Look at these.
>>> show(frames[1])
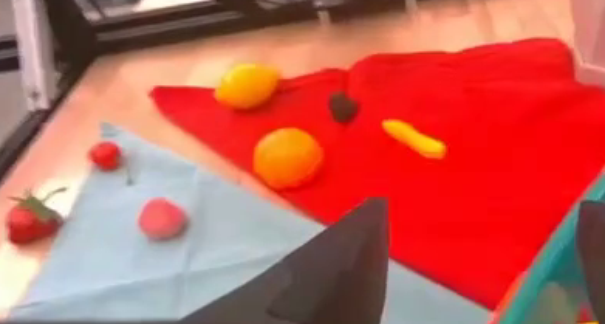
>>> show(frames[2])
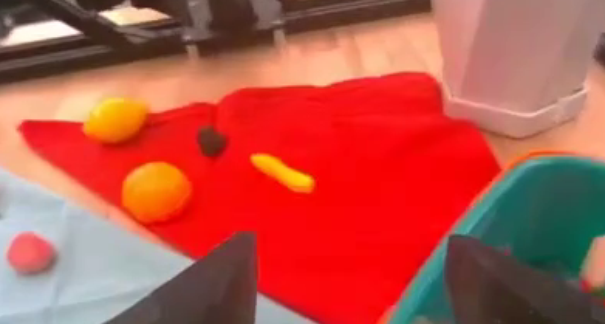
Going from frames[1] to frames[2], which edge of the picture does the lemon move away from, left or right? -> right
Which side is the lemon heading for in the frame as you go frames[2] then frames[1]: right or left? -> right
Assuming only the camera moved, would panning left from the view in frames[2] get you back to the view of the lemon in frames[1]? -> yes
